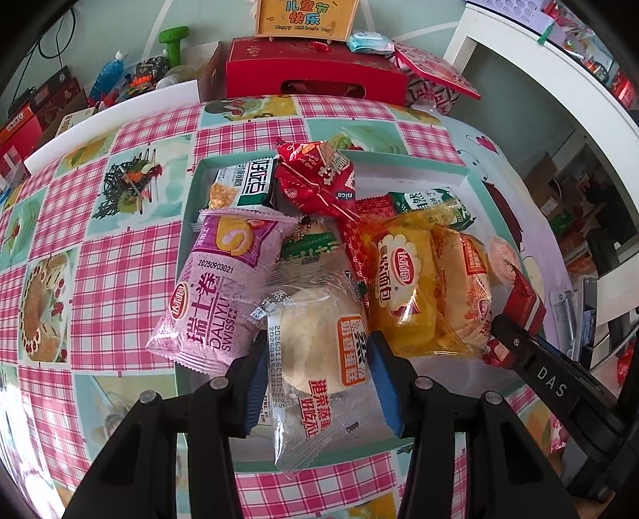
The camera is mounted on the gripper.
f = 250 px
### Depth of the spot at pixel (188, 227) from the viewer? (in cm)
I'd estimate 15.7 centimeters.

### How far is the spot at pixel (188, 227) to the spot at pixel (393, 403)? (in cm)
It's about 16.5 centimeters.

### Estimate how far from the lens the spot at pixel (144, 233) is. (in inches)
The spot at pixel (144, 233) sits about 6.9 inches away.

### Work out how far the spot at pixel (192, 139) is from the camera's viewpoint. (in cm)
The camera is 21.6 centimeters from the spot at pixel (192, 139).

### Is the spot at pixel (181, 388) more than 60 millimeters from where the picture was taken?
Yes.

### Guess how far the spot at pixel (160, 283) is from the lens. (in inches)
I'd estimate 6.3 inches.

